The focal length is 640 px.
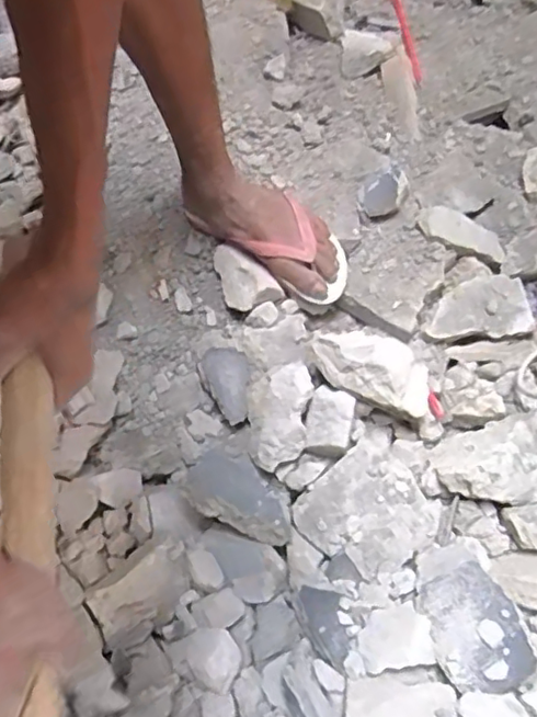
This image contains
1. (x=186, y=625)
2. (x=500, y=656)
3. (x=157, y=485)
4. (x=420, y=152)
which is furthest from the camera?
(x=420, y=152)

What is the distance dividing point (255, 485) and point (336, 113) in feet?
1.823

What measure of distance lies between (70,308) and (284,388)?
40.8cm

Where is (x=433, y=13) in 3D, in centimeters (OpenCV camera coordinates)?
(26.5, -55.8, 108.4)

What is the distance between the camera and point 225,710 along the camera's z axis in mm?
666

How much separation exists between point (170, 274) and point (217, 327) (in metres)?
0.100

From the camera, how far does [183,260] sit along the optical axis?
0.876 m

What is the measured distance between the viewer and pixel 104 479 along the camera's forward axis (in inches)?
29.75

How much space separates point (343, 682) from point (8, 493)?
42.6cm

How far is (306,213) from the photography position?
0.847 m

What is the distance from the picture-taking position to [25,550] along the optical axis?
39.6 centimetres

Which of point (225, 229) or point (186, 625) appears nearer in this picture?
point (186, 625)

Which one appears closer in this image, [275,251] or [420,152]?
[275,251]

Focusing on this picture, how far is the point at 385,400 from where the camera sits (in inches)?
29.84

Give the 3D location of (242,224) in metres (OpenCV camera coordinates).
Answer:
(-0.033, -0.167, 0.807)

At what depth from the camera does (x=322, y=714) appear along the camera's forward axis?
0.638 m

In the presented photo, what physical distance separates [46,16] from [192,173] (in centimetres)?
47.0

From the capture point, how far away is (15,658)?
0.354 metres

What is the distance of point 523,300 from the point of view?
84.5 centimetres

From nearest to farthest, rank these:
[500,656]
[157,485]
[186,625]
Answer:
[500,656] < [186,625] < [157,485]

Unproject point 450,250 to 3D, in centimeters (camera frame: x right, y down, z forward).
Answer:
(24.0, -14.2, 87.6)

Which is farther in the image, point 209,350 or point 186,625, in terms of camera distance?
point 209,350

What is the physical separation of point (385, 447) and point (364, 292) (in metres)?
0.209
